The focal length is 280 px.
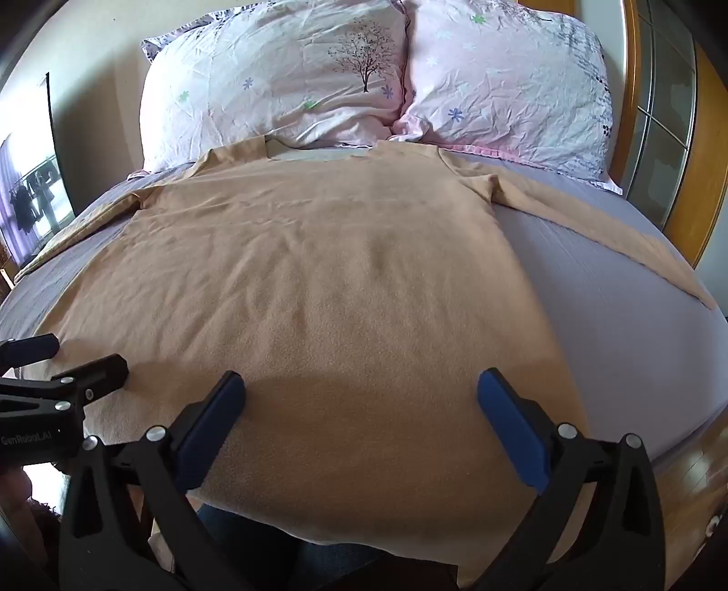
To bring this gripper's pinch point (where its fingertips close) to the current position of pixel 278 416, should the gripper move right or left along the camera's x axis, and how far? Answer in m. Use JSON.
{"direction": "left", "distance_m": 0.036}

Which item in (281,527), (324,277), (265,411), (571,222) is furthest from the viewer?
(571,222)

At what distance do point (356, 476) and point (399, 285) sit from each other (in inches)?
4.19

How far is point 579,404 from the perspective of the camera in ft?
0.331

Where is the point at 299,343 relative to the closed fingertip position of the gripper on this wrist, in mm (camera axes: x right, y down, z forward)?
(-31, -13, 5)

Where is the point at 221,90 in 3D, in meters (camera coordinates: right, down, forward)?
(-0.227, -0.335, 0.320)

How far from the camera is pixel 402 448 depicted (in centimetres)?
9.8

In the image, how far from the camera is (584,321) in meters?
0.141

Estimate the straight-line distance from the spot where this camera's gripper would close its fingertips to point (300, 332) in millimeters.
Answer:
38

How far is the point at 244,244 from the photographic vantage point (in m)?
0.197

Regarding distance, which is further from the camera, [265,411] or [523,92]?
[523,92]

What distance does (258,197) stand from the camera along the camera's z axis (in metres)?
0.258

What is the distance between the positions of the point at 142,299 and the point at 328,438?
16.3 centimetres

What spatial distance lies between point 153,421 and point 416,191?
0.275 meters

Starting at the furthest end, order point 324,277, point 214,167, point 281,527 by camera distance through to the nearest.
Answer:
point 214,167 → point 324,277 → point 281,527

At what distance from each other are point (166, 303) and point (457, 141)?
1.490 ft

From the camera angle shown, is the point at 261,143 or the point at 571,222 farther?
the point at 261,143

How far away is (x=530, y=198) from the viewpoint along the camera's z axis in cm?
25.0

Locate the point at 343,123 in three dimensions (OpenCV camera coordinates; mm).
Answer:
(-26, -259, 362)

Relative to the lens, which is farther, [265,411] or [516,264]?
[516,264]

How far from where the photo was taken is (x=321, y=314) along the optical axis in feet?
0.484

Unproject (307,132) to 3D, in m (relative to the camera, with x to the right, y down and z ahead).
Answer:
(-0.082, -0.255, 0.375)

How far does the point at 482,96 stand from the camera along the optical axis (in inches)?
12.40

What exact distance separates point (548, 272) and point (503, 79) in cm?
33.9

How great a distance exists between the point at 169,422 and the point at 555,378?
0.190 metres

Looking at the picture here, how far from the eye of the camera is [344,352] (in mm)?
131

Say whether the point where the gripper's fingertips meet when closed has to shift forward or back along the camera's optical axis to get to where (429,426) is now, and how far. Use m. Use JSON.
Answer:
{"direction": "back", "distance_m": 0.026}
